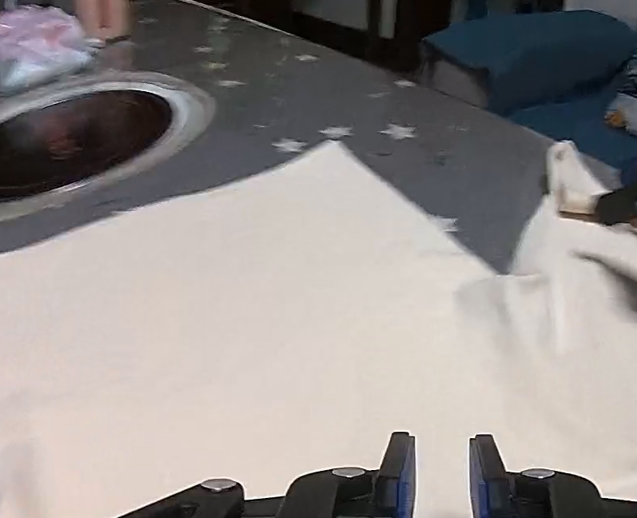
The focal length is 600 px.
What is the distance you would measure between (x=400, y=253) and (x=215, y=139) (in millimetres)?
223

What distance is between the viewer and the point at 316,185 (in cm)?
39.3

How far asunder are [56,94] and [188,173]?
0.31 m

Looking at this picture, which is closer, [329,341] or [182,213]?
[329,341]

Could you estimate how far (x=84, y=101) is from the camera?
0.59 meters

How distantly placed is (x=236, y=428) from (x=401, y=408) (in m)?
0.07

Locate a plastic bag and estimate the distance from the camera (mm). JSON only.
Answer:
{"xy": [34, 49], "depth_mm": 628}

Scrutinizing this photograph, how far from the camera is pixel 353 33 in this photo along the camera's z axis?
2833 mm

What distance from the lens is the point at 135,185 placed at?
42.5 centimetres

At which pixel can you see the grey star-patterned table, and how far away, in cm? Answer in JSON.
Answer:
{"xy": [310, 93], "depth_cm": 56.1}

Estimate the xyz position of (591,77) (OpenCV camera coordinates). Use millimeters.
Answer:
(712, -507, 1431)

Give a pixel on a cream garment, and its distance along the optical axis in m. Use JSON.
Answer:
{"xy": [246, 317], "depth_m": 0.292}

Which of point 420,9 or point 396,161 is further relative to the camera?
point 420,9

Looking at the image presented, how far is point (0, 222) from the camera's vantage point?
394mm

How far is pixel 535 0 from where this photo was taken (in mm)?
3227

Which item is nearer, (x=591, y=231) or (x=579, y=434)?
(x=579, y=434)

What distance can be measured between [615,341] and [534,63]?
3.847 ft

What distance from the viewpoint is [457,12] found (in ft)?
9.60

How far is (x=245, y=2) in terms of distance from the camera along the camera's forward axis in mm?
2178

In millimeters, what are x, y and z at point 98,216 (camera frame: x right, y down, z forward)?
(-152, -31, 389)
